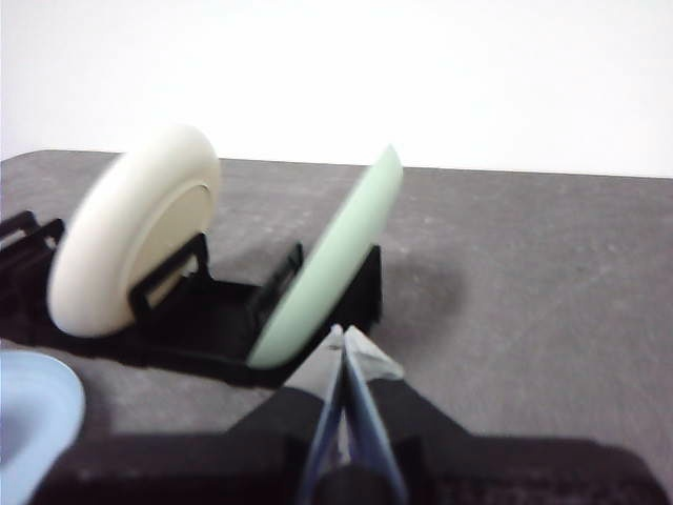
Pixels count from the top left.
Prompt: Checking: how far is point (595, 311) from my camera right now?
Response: Around 43.7 centimeters.

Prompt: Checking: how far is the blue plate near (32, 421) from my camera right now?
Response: Around 35.2 centimeters.

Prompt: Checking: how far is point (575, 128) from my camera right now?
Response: Around 70.2 centimeters.

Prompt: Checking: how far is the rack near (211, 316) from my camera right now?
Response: Around 45.8 centimeters.

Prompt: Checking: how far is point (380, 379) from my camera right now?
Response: Around 10.0 centimeters.

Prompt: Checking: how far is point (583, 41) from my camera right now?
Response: Around 64.7 centimeters.

